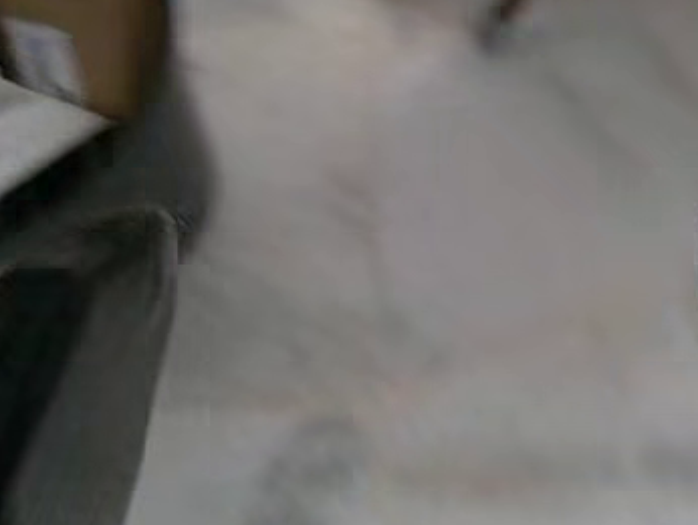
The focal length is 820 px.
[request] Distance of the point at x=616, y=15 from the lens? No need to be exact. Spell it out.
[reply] eighty-three centimetres
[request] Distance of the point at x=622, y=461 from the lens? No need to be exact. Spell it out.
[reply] seventy centimetres
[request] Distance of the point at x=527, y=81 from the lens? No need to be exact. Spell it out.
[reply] eighty-two centimetres
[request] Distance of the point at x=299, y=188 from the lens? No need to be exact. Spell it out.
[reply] eighty centimetres
